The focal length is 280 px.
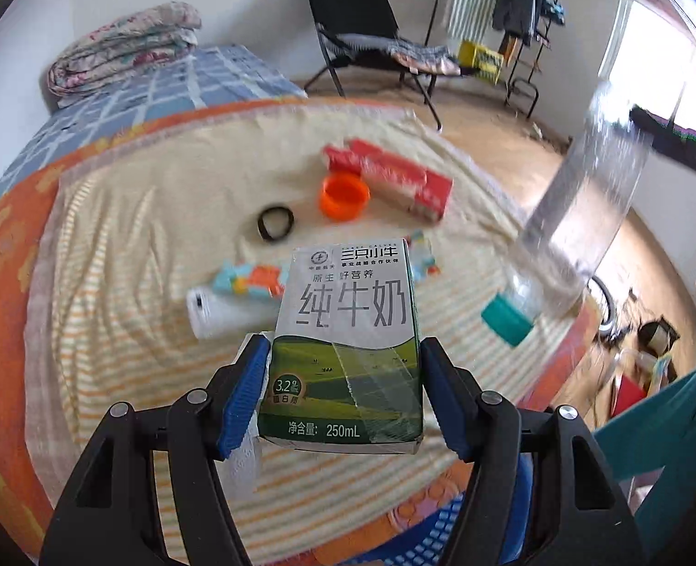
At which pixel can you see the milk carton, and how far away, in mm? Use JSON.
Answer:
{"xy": [346, 346], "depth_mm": 104}

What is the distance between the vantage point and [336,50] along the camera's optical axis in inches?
35.65

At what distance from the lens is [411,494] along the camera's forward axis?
0.147 metres

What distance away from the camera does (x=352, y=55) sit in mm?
804

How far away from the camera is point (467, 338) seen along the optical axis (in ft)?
0.727

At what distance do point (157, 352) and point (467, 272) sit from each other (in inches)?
10.97

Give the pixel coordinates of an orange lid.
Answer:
[344, 199]

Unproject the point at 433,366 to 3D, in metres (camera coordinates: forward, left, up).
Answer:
(0.092, -0.030, -0.029)

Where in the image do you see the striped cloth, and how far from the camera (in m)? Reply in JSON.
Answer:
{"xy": [111, 264], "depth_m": 0.190}

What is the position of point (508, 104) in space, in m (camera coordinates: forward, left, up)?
(2.107, -1.648, 1.780)

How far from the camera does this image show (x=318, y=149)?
1.112ft

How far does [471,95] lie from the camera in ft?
6.482

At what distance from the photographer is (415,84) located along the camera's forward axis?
159.4 cm

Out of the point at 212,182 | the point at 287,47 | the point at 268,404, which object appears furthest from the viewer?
the point at 287,47

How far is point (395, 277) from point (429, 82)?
76.90 inches

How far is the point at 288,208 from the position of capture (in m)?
0.255

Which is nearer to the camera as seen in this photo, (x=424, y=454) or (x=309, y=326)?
(x=309, y=326)

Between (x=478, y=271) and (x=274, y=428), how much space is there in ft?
0.810

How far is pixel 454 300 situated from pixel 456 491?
6.38 inches

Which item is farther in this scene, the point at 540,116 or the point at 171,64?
the point at 540,116
